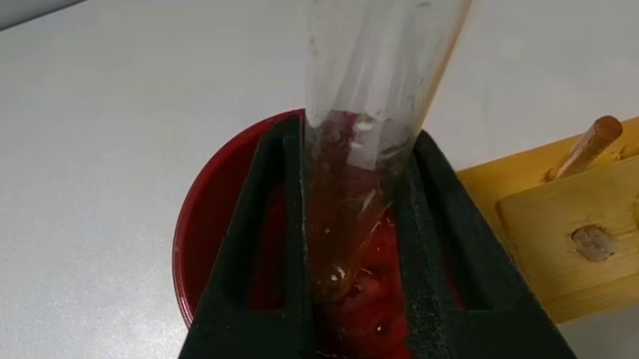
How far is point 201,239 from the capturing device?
171 millimetres

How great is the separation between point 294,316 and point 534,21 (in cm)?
23.0

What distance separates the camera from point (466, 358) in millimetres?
76

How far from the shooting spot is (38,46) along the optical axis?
30.8 centimetres

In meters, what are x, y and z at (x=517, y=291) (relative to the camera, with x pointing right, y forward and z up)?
(0.029, 0.085, -0.016)

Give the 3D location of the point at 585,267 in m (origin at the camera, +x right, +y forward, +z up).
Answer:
(0.067, 0.147, -0.022)

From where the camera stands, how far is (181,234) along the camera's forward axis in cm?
16.4

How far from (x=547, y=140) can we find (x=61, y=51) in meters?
0.25

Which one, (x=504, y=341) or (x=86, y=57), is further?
(x=86, y=57)

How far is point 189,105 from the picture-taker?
0.28 meters

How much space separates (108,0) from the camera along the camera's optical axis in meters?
0.31

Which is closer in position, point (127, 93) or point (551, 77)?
point (551, 77)

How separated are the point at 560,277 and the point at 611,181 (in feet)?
0.09

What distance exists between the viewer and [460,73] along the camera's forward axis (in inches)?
10.37

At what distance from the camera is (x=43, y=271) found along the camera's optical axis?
269 mm

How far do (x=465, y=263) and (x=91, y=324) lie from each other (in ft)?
0.70

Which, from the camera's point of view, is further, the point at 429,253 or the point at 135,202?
the point at 135,202
